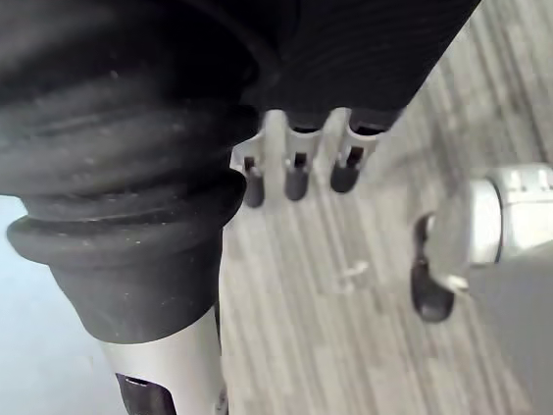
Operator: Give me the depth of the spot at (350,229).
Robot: The depth at the spot at (350,229) is 576 mm.
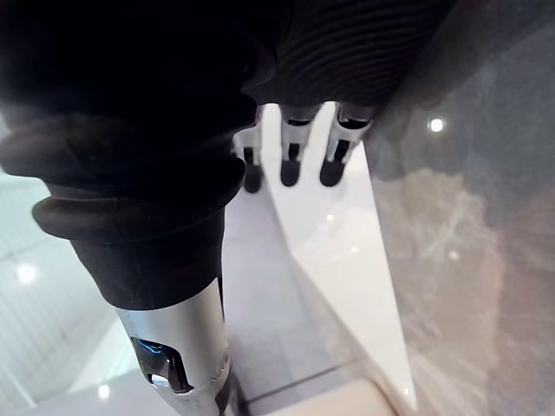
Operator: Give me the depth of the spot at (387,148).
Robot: The depth at the spot at (387,148) is 118 mm.
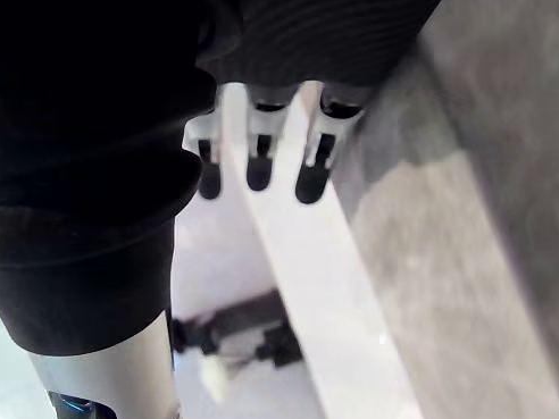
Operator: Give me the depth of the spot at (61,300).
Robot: The depth at the spot at (61,300) is 59 mm.
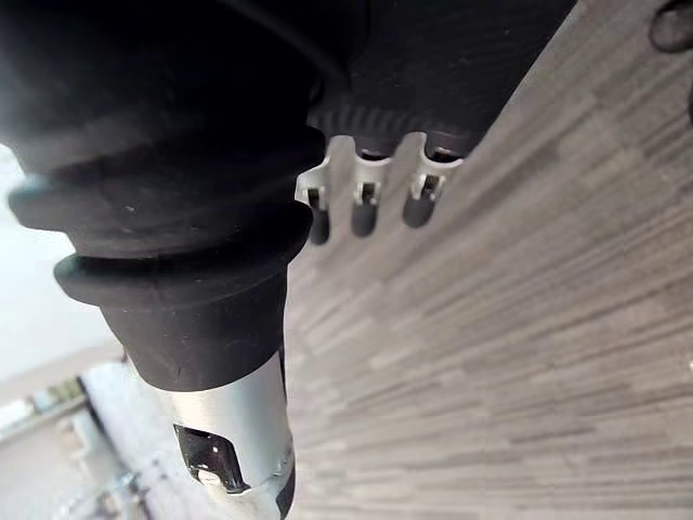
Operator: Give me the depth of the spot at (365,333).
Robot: The depth at the spot at (365,333) is 929 mm.
